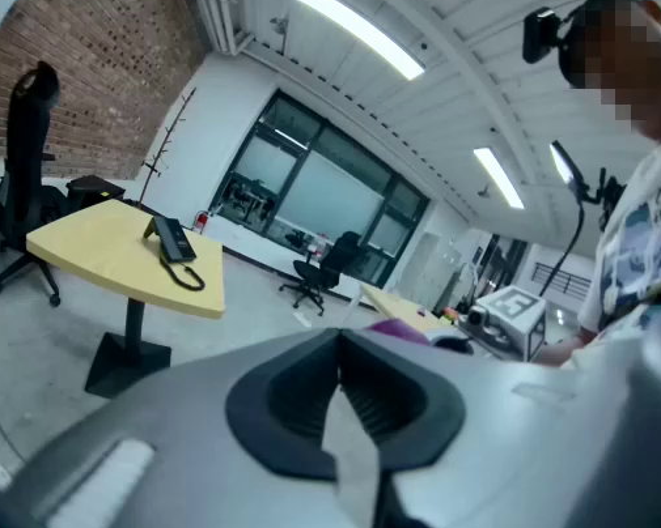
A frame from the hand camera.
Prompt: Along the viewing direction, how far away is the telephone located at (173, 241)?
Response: About 0.55 m.

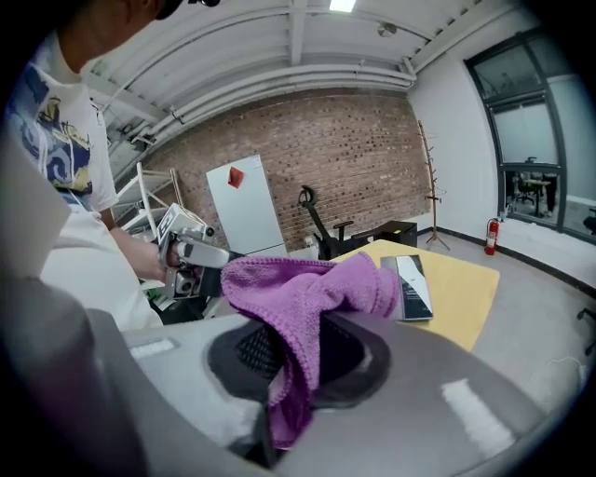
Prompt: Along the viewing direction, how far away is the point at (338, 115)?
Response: About 1.48 m.

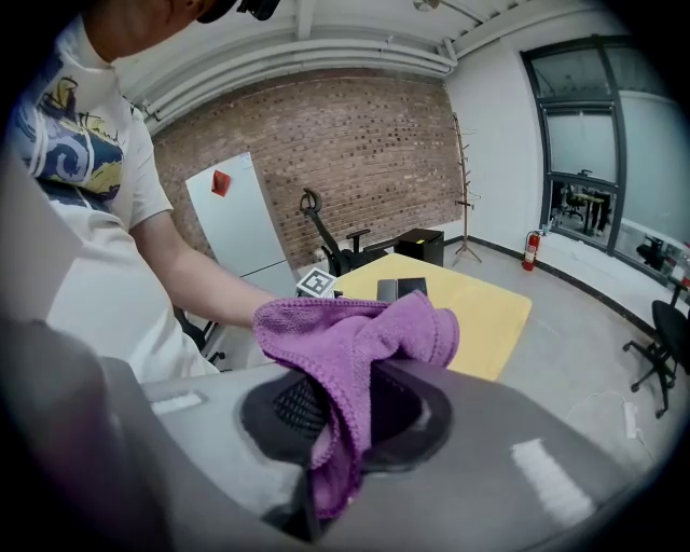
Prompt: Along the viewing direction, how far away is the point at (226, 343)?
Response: About 1.44 m.

